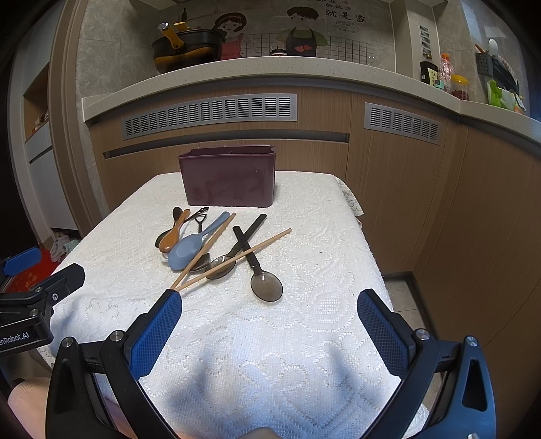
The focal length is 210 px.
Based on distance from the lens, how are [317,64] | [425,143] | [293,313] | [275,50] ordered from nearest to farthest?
1. [293,313]
2. [317,64]
3. [425,143]
4. [275,50]

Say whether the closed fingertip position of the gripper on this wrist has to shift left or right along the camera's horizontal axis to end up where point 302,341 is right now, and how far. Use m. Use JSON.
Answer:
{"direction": "right", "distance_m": 0.031}

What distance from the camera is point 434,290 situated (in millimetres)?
603

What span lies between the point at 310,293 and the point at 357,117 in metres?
0.506

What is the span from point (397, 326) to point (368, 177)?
0.601 meters

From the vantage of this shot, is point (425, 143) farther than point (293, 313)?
Yes

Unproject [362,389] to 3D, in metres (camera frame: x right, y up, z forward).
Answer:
(0.081, -0.139, 0.127)

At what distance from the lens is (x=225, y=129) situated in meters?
0.541

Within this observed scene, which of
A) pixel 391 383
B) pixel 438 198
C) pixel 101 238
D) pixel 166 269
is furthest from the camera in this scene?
pixel 438 198

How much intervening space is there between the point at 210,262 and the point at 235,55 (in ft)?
3.662

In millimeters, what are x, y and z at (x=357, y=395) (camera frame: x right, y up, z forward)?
(75, -142, 122)

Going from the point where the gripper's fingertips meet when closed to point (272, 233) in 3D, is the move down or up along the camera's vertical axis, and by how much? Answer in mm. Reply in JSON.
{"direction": "up", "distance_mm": 29}

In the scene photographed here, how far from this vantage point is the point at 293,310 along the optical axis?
8.16 inches

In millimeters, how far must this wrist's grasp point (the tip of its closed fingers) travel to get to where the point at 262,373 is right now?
91

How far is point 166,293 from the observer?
0.098m

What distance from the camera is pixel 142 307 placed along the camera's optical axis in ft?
0.655

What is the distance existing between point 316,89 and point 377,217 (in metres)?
0.456

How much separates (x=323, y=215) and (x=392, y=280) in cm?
76.4

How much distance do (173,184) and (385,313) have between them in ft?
1.867

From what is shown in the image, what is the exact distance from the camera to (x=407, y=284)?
82.9cm

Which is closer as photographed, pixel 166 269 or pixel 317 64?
pixel 166 269

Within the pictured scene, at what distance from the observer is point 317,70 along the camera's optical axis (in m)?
0.407

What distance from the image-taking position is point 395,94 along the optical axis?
0.424 meters

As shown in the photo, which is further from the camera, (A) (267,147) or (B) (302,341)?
(A) (267,147)

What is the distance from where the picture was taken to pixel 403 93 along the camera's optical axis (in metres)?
0.403

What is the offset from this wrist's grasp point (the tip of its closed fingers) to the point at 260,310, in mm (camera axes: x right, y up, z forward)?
(-10, -49, 79)

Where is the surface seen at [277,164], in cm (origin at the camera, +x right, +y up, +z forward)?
(2.5, 18.8, 58.6)
